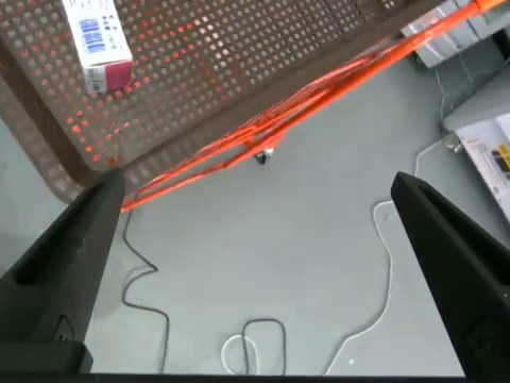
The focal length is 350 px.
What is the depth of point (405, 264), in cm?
131.5
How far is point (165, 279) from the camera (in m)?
1.076
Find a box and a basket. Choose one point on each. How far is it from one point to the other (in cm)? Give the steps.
Box: pixel (98, 38), depth ≈ 29.3 cm
Basket: pixel (249, 64), depth ≈ 40.5 cm
Difference across the image ≈ 13.3 cm
Depth difference = 40.5 - 29.3 = 11.2 cm
Straight-line distance = √(difference across the image² + depth difference²) = √(13.3² + 11.2²) = 17.4 cm
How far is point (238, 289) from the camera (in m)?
1.156
